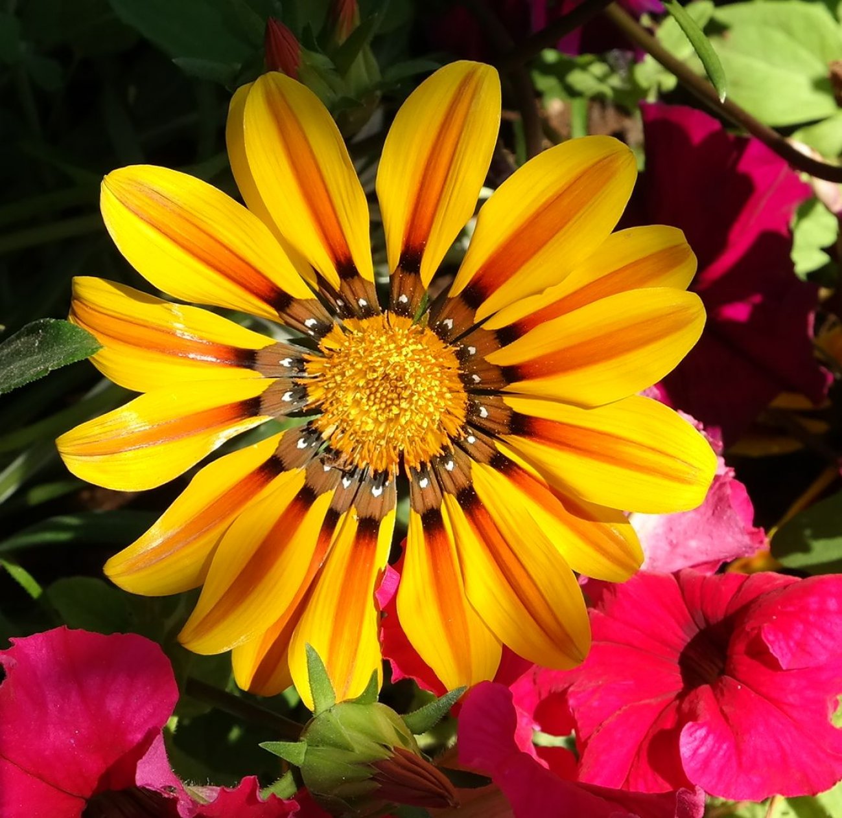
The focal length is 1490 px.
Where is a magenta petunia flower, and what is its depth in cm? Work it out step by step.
Location: (731, 266)
Edge pixels: (698, 112), (761, 410)
Size in pixels = sqrt((761 - 698)^2 + (410 - 112)^2) = 305 px
True size: about 4.4 cm
Distance = focal length * true size / size in pixels = 1490 * 4.4 / 305 = 21.5 cm
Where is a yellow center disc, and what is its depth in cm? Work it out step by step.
Location: (385, 392)
Edge pixels: (320, 343), (450, 439)
Size in pixels = sqrt((450 - 320)^2 + (439 - 343)^2) = 162 px
True size: about 2.0 cm
Distance = focal length * true size / size in pixels = 1490 * 2.0 / 162 = 18.4 cm
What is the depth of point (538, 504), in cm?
17.5
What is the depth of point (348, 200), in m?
0.165
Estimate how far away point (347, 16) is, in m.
0.168
